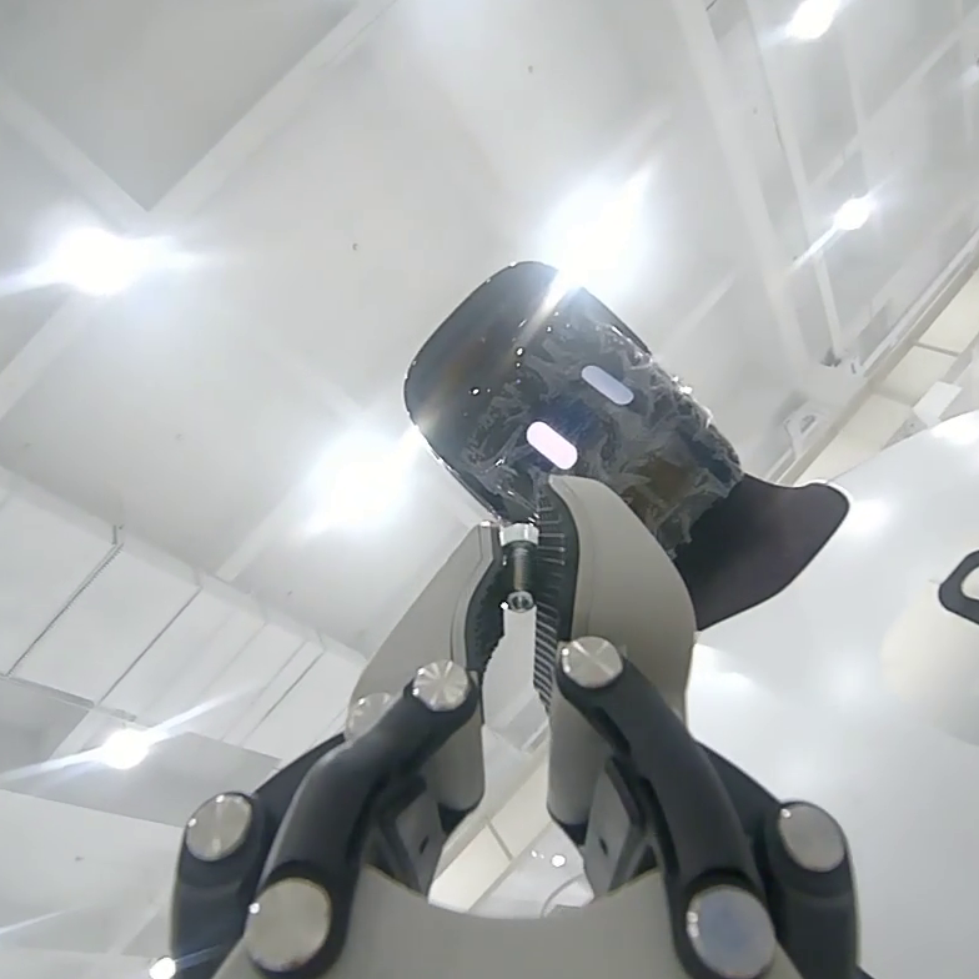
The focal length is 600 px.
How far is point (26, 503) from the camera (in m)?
3.23
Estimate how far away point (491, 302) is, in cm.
38.4
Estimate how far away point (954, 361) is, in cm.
406.6
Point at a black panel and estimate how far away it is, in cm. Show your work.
Position in the image: (558, 401)
Edge pixels: (452, 313), (683, 545)
Size in the image = sqrt((683 - 452)**2 + (545 - 313)**2) = 327 px
Actual size ~ 20.5 cm
Depth = focal length * actual size / size in the image = 600 * 20.5 / 327 = 37.6 cm
